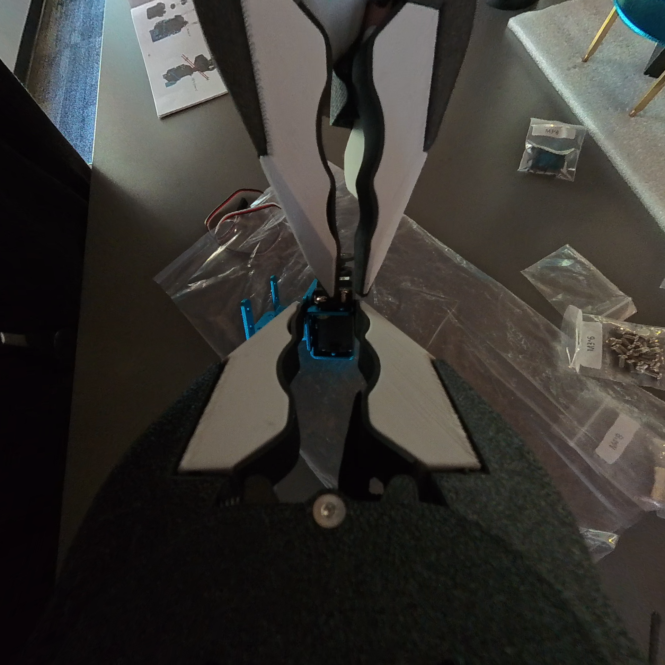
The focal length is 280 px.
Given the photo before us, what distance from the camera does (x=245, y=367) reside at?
9.1cm

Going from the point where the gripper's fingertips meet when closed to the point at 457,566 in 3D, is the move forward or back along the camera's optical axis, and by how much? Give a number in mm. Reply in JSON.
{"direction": "back", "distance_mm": 108}

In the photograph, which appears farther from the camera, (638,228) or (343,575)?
(638,228)

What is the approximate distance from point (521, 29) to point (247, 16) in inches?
13.01

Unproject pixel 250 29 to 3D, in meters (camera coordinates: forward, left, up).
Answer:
(0.084, 0.025, 0.092)

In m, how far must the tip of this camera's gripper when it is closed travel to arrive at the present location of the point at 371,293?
0.059

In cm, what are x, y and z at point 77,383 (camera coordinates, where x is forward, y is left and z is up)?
(20.5, 18.8, -3.8)

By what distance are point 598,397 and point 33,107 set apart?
0.457 metres

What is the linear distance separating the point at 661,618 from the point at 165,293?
34.4 centimetres

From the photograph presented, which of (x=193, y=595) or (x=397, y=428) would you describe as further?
(x=397, y=428)

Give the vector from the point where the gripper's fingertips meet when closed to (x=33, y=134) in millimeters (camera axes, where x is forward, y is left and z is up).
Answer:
(65, 232, 139)

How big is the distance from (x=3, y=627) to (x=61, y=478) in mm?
70

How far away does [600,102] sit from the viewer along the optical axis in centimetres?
22.7

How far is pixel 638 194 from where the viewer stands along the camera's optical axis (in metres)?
0.202

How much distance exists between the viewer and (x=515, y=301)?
0.189 m

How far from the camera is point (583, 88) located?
233 millimetres

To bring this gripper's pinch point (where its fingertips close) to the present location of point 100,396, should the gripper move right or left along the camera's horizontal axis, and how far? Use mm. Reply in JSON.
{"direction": "left", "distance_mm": 166}

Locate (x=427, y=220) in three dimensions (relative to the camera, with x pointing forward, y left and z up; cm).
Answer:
(21.6, -7.4, 8.7)

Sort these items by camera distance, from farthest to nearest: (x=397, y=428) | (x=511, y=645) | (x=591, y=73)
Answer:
1. (x=591, y=73)
2. (x=397, y=428)
3. (x=511, y=645)

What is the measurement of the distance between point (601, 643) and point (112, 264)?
1.036 feet

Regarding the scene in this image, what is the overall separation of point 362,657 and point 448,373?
0.223 ft

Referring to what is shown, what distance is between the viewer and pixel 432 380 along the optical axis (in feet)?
0.280

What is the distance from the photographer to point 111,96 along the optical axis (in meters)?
0.306

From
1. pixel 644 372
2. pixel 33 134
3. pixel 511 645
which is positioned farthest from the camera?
pixel 33 134

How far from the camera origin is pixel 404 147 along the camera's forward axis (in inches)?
4.28

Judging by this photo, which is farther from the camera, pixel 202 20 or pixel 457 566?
pixel 202 20

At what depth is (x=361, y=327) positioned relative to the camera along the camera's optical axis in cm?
12.2
